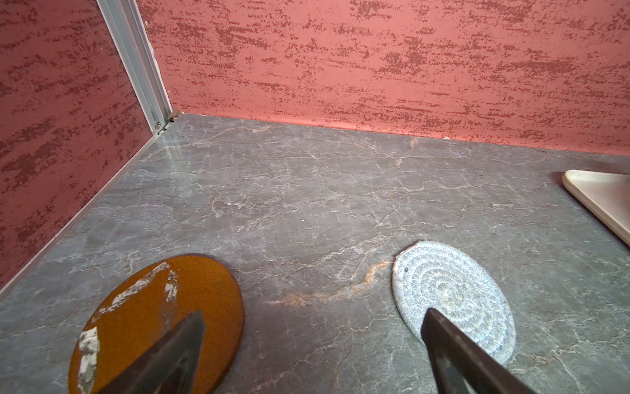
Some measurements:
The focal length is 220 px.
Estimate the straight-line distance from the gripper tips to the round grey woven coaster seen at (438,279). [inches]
That's about 6.9 inches.
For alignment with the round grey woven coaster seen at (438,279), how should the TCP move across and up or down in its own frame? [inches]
Go 4.9 inches right and 3.1 inches down.
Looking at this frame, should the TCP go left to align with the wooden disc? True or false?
true
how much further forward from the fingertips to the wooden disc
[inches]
2.9 inches more.
